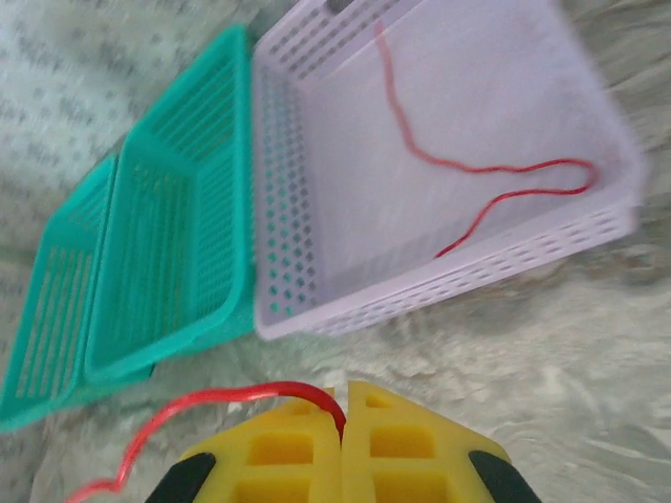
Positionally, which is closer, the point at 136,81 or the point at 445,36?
the point at 445,36

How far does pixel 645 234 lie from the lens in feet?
0.78

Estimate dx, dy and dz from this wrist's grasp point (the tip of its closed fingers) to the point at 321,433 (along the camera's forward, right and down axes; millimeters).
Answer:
(-23, -4, -4)

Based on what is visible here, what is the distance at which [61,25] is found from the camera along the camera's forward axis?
0.47m

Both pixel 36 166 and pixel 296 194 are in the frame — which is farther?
pixel 36 166

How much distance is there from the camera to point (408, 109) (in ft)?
1.26

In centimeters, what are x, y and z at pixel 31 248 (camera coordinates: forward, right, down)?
(83.6, -62.9, -0.6)

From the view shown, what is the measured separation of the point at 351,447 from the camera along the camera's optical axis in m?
0.06

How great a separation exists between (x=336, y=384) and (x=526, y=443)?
0.15m

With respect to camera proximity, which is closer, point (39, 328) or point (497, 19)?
point (497, 19)

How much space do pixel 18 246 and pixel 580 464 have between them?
3.244 feet

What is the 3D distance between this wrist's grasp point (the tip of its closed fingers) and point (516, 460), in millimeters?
205

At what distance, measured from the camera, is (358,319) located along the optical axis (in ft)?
1.03

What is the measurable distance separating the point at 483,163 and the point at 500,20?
0.443 feet

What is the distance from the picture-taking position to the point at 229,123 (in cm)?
55.4

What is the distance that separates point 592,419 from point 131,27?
58.3 centimetres

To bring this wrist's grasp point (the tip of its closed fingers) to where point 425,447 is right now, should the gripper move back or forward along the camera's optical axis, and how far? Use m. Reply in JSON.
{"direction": "back", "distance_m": 0.024}

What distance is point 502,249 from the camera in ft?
0.67

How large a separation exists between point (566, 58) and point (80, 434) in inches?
29.74

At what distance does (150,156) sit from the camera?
1.879 feet

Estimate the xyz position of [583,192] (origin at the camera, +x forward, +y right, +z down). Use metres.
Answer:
(0.263, 0.159, -0.039)

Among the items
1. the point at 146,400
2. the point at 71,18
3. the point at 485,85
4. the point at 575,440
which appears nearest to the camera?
the point at 575,440

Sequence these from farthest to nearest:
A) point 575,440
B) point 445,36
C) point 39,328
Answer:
point 39,328, point 445,36, point 575,440

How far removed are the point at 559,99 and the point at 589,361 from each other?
0.598 feet

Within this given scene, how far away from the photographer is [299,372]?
374 millimetres

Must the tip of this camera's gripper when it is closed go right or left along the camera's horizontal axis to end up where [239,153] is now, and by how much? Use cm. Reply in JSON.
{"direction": "left", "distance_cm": 8.5}

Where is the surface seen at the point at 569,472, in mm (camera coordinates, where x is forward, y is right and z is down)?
(226, 130, 123)
